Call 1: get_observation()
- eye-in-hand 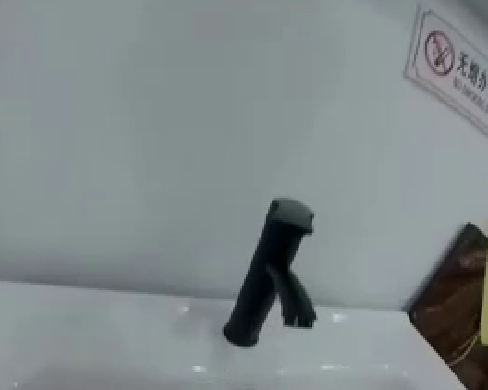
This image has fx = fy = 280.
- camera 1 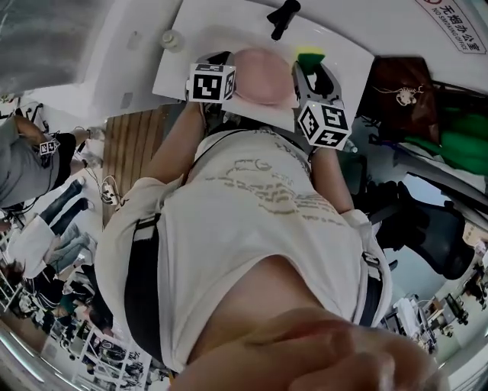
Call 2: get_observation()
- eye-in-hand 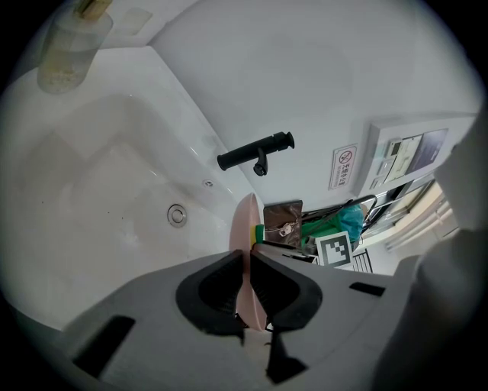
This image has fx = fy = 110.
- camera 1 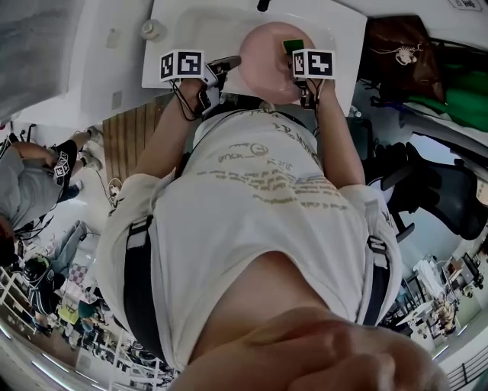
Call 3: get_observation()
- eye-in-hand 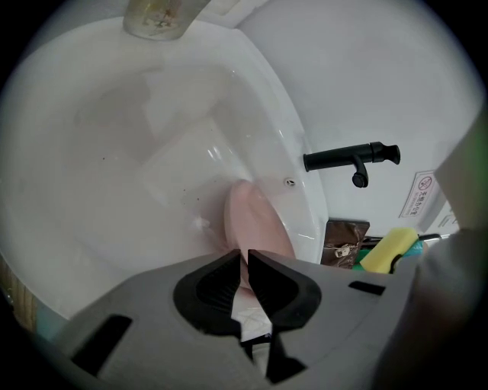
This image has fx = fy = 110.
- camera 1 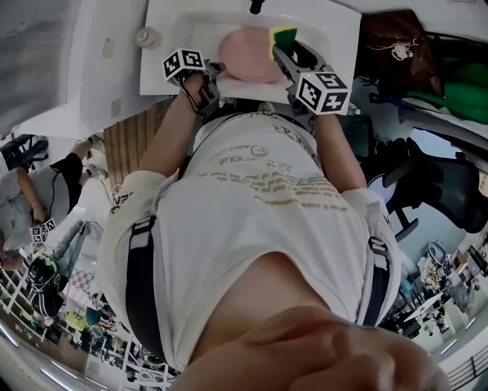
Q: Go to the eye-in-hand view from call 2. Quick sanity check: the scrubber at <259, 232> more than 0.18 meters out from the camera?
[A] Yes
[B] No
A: A
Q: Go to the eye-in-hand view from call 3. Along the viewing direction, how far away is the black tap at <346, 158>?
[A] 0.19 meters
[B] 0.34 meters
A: A
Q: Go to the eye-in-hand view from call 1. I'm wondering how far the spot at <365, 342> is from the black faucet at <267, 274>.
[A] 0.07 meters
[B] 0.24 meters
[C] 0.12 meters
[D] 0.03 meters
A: B
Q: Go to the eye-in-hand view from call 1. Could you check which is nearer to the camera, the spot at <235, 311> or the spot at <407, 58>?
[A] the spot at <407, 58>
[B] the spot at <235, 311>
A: B
